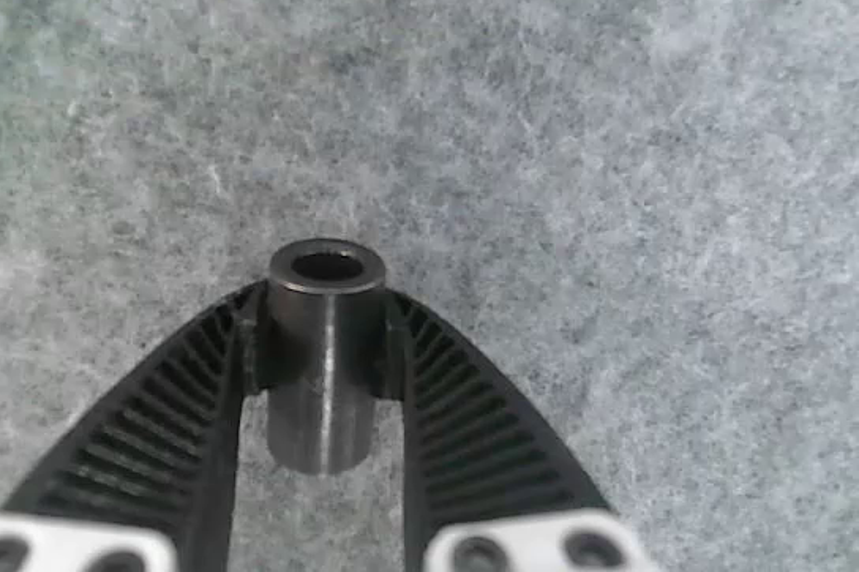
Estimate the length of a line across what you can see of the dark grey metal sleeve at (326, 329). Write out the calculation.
Real size ≈ 3.9 cm
Edges: (326, 239), (326, 473)
Size in the image = 473 - 239 = 234 px
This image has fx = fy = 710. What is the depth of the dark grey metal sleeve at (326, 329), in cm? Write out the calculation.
Depth = focal length * real size / size in the image = 710 * 3.9 / 234 = 11.8 cm
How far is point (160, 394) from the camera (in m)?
0.10
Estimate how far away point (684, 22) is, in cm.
13.8
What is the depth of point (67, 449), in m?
0.09
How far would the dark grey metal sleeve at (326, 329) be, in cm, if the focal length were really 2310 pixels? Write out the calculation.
Depth = focal length * real size / size in the image = 2310 * 3.9 / 234 = 38.5 cm
